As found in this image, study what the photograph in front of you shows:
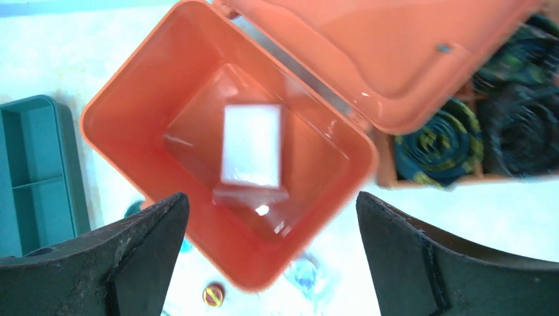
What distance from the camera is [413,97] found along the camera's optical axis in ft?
0.728

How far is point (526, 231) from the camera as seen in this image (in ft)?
1.051

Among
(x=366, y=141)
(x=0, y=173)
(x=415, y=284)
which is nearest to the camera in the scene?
(x=415, y=284)

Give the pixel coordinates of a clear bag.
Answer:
(250, 145)

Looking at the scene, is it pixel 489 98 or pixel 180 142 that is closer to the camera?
pixel 489 98

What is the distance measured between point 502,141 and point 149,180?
0.343 m

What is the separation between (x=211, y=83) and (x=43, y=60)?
0.241 m

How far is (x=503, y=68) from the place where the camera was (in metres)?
0.269

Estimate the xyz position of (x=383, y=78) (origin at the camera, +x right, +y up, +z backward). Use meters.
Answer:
(0.084, 0.066, -0.229)

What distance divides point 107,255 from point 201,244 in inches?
6.29

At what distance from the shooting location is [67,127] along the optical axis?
36.2 centimetres

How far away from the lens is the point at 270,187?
32.5 cm

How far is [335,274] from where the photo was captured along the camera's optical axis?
33.6 cm

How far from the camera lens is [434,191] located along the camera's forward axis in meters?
0.331

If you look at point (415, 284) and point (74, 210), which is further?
point (74, 210)

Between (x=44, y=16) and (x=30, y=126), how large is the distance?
6.03 inches

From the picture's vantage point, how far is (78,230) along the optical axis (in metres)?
0.341

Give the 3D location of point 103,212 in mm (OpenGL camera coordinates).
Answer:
(-227, -69, -365)
